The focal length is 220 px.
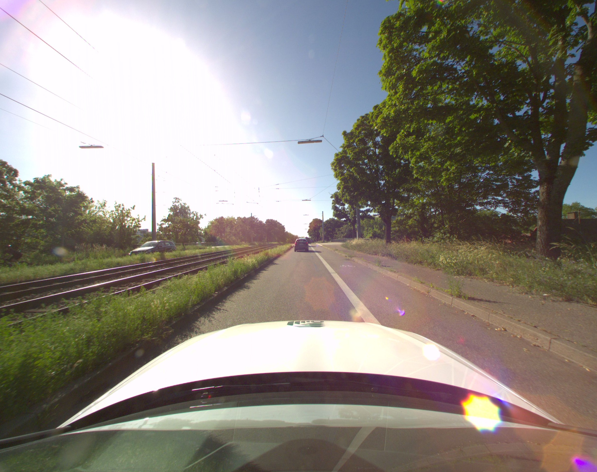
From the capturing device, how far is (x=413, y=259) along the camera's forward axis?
34.9ft

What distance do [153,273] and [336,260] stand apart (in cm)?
1002

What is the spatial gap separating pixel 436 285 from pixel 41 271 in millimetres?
14156

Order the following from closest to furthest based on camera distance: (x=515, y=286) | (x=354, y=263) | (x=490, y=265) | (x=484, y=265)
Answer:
1. (x=515, y=286)
2. (x=490, y=265)
3. (x=484, y=265)
4. (x=354, y=263)

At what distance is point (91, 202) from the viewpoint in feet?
59.0

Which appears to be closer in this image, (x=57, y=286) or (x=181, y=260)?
(x=57, y=286)

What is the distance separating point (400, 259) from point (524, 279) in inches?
260

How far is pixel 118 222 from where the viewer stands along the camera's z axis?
30871mm

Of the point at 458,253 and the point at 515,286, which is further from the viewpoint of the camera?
the point at 458,253

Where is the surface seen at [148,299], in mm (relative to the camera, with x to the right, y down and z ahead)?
(-2722, 1138, 4157)

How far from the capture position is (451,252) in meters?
9.28

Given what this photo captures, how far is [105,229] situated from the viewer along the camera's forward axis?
28.0 m

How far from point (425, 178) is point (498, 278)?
16.0 ft

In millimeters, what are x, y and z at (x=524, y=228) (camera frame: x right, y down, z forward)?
(16071, -540, 15610)

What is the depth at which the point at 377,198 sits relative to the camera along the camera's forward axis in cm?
1508

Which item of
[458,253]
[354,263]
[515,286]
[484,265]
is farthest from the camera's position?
[354,263]

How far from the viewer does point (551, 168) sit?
229 inches

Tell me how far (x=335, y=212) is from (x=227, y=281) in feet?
77.3

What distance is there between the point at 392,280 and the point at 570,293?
415cm

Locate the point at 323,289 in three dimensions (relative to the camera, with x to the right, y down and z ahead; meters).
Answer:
(0.76, 1.54, 6.59)

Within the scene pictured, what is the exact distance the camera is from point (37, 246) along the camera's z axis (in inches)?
912

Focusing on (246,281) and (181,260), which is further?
(181,260)

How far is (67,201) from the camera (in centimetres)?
1751
